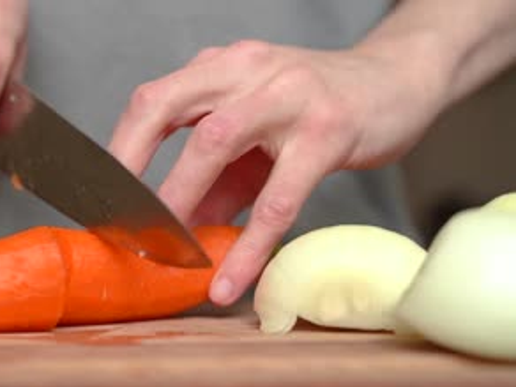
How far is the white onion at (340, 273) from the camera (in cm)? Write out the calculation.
Edge pixels: (259, 279), (415, 275)
Actual span ≈ 5.2 cm
Span in pixels = √((415 - 259)² + (279 - 275)²) = 156 px
Focal length ≈ 1680 px
Depth = focal length · actual span / span in pixels = 1680 · 5.2 / 156 = 56.0 cm
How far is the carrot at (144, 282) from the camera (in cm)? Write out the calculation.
Edge pixels: (58, 235), (238, 233)
Actual span ≈ 6.4 cm
Span in pixels = √((238 - 58)² + (235 - 233)²) = 180 px
Depth = focal length · actual span / span in pixels = 1680 · 6.4 / 180 = 59.7 cm
